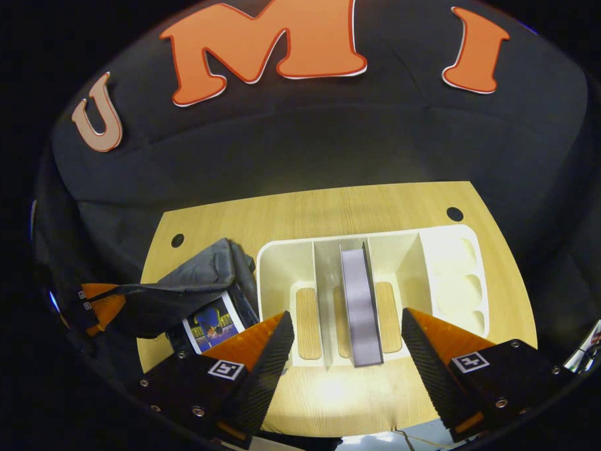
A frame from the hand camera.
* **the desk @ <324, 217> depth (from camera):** 0.553 m
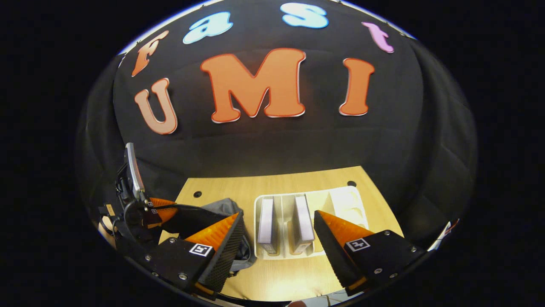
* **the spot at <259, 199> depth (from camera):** 0.412 m
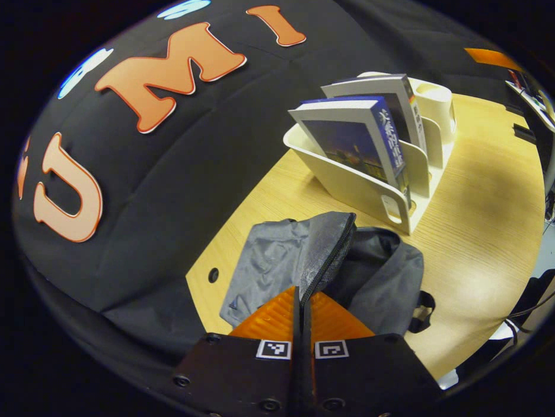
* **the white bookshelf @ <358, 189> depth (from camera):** 0.270 m
